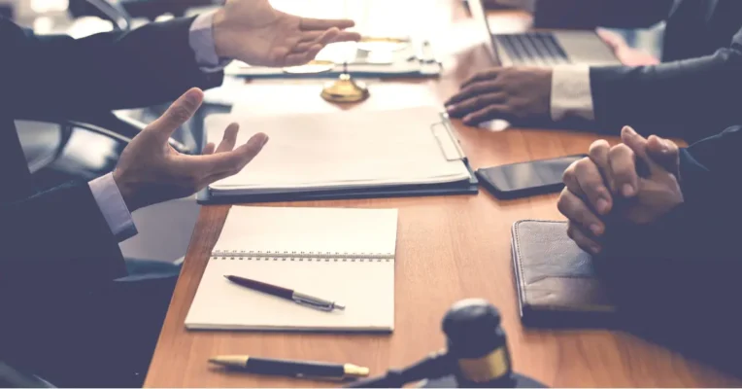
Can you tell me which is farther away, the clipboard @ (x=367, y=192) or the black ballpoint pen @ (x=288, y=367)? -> Farther: the clipboard
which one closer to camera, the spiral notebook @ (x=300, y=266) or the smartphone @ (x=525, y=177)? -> That's the spiral notebook.
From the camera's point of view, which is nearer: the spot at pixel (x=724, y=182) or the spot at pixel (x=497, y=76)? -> The spot at pixel (x=724, y=182) is closest.
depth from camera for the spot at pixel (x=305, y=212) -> The spot at pixel (x=305, y=212) sits about 113.7 cm away.
